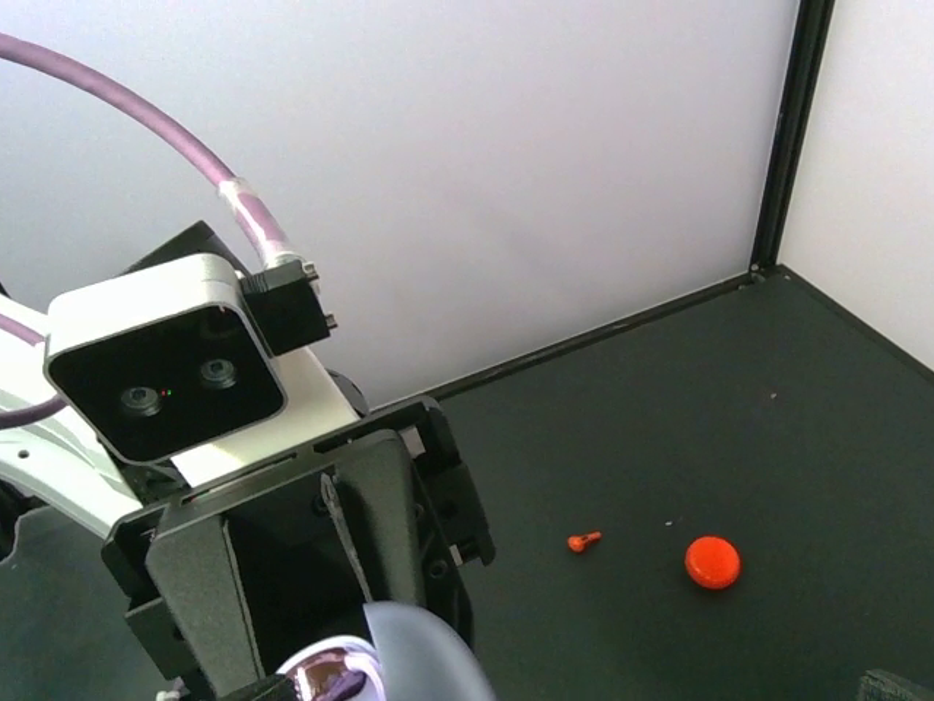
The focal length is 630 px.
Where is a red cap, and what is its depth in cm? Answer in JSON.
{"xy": [711, 561], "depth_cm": 58.2}
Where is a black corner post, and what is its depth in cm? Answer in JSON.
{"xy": [788, 159], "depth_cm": 89.1}
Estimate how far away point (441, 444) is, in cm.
21.1
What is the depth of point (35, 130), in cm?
49.9
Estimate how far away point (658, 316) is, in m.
0.89
